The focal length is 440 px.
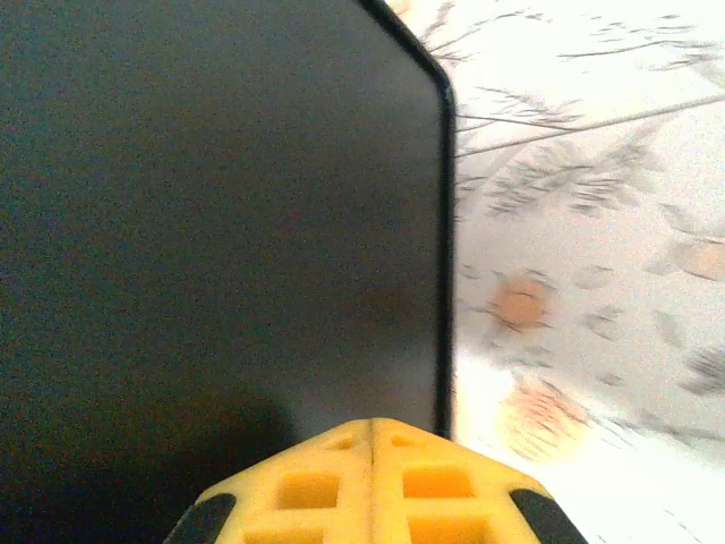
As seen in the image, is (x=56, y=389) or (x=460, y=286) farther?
(x=460, y=286)

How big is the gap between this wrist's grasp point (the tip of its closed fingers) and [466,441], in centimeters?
6.5

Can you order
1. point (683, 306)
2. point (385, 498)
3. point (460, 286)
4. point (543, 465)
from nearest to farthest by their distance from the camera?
point (385, 498)
point (683, 306)
point (543, 465)
point (460, 286)

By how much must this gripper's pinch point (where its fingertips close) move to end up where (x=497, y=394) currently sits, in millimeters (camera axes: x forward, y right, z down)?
(46, 40, 3)

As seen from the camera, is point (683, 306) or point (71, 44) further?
point (683, 306)

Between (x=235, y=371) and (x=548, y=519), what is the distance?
5.8 centimetres

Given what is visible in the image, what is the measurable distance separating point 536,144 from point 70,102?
121 millimetres

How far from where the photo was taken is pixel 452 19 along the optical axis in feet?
0.536

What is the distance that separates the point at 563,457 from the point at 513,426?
0.016 metres

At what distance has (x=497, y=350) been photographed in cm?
14.0

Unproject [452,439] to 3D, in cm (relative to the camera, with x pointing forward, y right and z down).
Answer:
(14.8, 2.9, 5.6)

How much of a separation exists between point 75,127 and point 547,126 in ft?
0.403

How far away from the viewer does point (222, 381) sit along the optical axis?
0.272ft

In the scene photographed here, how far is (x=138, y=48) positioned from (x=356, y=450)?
0.077 meters

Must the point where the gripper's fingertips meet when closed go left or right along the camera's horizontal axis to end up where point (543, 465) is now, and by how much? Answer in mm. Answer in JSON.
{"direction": "right", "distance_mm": 50}

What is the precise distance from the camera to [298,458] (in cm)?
7.3

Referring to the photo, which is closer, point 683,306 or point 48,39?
point 48,39

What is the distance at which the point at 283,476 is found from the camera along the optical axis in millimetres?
69

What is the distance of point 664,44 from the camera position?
114 millimetres

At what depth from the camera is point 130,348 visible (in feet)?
0.231

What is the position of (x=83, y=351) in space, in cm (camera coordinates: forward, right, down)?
(6.5, -4.2, 1.2)

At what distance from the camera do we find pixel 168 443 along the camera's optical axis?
0.245 ft

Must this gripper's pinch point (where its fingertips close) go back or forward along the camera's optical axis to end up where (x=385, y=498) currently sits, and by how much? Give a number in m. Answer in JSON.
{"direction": "back", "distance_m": 0.032}

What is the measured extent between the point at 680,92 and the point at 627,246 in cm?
4.0

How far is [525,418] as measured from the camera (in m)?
0.132

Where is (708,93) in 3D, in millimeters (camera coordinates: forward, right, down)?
(106, 83, -43)

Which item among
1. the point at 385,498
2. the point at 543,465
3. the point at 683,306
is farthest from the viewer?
the point at 543,465
